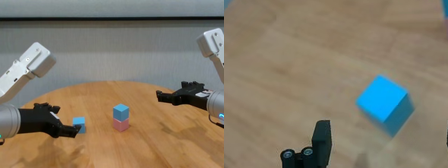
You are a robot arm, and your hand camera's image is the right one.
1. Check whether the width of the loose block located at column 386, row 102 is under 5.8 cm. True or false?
True.
